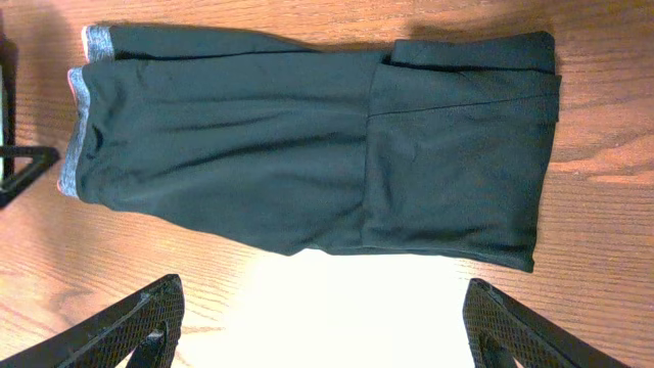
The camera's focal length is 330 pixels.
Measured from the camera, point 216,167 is 12.9 inches away.
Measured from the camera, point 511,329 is 2.9 inches away.
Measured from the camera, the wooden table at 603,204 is 9.4 inches away.
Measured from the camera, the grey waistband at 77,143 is 14.7 inches away.
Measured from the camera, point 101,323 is 2.5 inches away.
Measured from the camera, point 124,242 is 15.9 inches away.
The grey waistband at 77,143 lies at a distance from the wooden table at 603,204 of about 19.9 inches.
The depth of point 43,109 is 17.0 inches.
